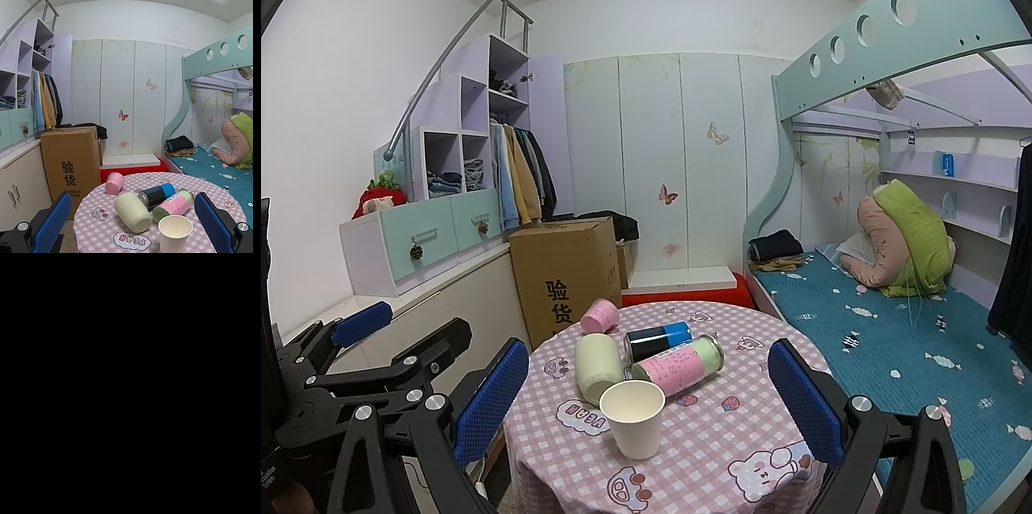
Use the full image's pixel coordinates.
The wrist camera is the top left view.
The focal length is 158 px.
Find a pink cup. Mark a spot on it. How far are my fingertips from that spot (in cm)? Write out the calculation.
Where the fingertips would meet: at (132, 190), depth ≈ 13.1 cm
Pink cup: at (114, 183), depth ≈ 56.3 cm
Ahead = object depth - fingertip depth = 56.3 - 13.1 = 43.2 cm
Right of the fingertips ≈ -6.6 cm
Down from the fingertips ≈ 8.9 cm
Total distance = sqrt(ahead^2 + right^2 + down^2) = sqrt(43.2^2 + (-6.6)^2 + 8.9^2) = 44.6 cm
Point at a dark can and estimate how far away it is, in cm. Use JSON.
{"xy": [157, 194], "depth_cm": 47.3}
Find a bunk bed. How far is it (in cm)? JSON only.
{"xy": [235, 178], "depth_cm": 118.0}
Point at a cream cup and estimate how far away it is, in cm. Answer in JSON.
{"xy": [132, 212], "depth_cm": 37.8}
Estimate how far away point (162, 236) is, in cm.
27.9
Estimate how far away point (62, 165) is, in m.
1.17
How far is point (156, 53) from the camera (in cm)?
169.2
